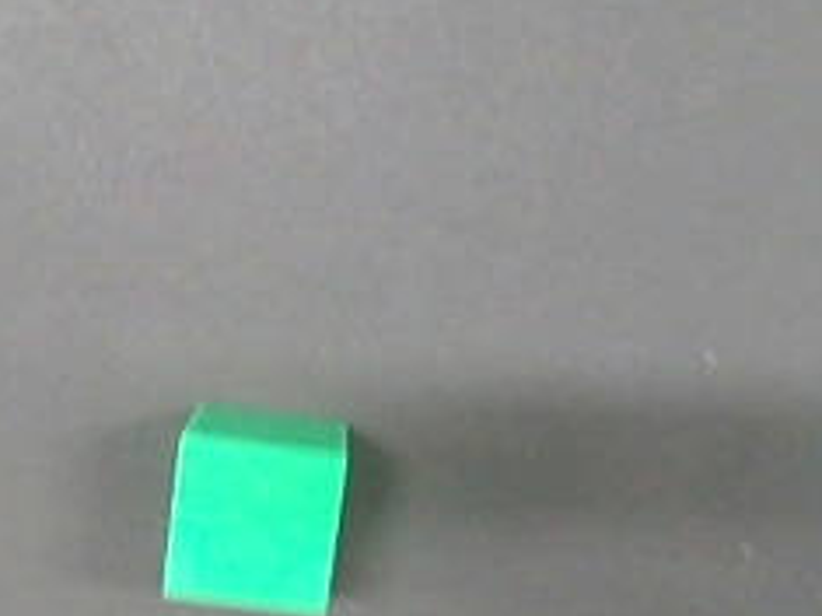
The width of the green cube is 3.6 cm.
